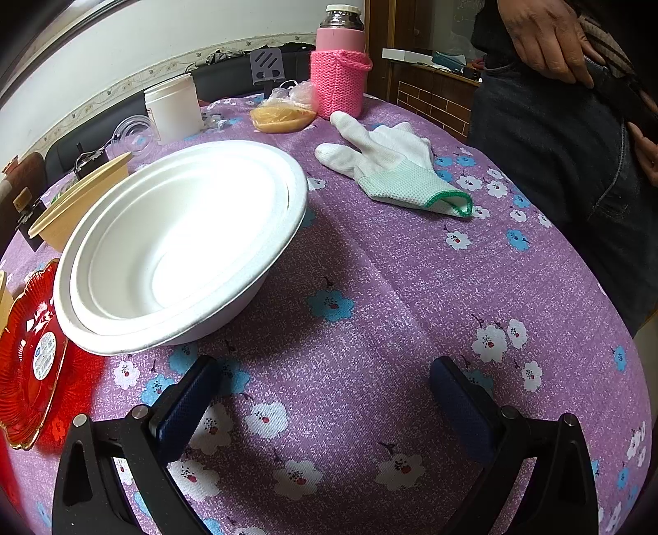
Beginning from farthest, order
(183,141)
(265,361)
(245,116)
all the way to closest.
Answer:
(245,116) → (183,141) → (265,361)

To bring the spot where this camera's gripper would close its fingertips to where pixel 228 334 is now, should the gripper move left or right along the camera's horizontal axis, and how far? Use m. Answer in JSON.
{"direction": "left", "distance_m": 0.051}

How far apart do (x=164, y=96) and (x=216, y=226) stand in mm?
288

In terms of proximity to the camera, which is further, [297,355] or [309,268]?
[309,268]

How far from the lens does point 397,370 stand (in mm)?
111

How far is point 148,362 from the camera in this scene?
0.359ft

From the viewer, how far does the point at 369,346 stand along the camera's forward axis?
0.391ft

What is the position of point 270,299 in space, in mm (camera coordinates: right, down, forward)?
(-30, 8, 135)

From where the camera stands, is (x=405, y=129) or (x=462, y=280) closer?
(x=462, y=280)

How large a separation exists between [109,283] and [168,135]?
306mm

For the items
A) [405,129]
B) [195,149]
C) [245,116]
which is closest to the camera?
[195,149]

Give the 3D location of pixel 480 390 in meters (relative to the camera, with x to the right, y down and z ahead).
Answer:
(0.057, 0.039, 0.074)

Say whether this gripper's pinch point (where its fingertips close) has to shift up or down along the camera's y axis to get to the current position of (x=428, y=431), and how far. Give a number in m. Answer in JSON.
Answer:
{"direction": "down", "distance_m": 0.030}

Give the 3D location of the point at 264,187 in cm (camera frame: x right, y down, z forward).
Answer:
(-3.2, -5.1, 12.3)

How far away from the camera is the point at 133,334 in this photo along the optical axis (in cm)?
6.4

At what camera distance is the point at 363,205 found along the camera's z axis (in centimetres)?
18.3

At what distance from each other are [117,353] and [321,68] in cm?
36.6

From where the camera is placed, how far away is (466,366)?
111 millimetres

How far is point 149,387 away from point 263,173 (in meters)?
0.132

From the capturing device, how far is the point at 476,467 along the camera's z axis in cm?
7.9

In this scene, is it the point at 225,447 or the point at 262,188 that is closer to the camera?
the point at 225,447

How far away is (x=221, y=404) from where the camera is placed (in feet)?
0.330

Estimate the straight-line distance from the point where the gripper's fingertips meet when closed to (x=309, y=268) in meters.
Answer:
0.050

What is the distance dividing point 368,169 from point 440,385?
17.1 centimetres

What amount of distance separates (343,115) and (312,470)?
28.8cm

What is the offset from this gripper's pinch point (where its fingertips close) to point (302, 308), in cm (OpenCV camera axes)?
(-1.3, -2.4, 0.2)

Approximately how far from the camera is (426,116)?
2.704ft
